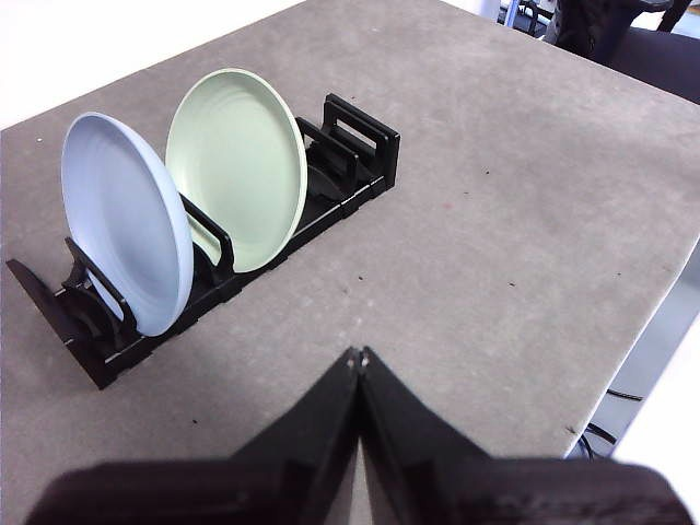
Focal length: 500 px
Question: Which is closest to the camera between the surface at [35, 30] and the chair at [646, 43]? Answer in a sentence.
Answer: Looking at the surface at [35, 30] and the chair at [646, 43], the camera sits closer to the surface at [35, 30].

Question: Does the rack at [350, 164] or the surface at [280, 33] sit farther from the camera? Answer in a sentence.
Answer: Comparing the surface at [280, 33] and the rack at [350, 164], the more distant object is the surface at [280, 33].

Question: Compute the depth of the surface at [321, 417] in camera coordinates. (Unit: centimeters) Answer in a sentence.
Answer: Along the camera's viewing axis, the surface at [321, 417] is 9.2 centimeters out.

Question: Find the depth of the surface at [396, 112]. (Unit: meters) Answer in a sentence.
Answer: The depth of the surface at [396, 112] is 0.743 meters.

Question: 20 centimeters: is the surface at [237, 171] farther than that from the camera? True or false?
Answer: True

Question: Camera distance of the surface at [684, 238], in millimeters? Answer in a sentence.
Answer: The surface at [684, 238] appears at a camera distance of 593 millimeters.

